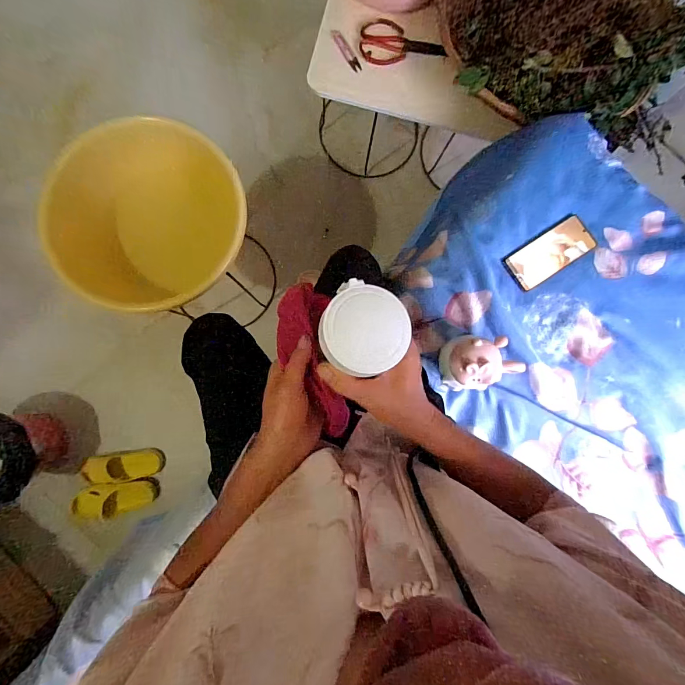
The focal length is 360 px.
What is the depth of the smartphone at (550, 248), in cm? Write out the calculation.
Edges: (511, 277), (585, 227)
True span across the line of sight ≈ 16.5 cm
Apparent span = √((585 - 511)² + (277 - 227)²) = 89 px
Depth = focal length × true span / apparent span = 360 × 16.5 / 89 = 66.7 cm
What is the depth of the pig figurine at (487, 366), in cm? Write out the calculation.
Edges: (437, 364), (525, 364)
True span across the line of sight ≈ 15.0 cm
Apparent span = 525 - 437 = 88 px
Depth = focal length × true span / apparent span = 360 × 15.0 / 88 = 61.4 cm
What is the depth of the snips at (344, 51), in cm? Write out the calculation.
Edges: (332, 30), (359, 71)
True span across the line of sight ≈ 11.2 cm
Apparent span = √((359 - 332)² + (71 - 30)²) = 49 px
Depth = focal length × true span / apparent span = 360 × 11.2 / 49 = 82.3 cm
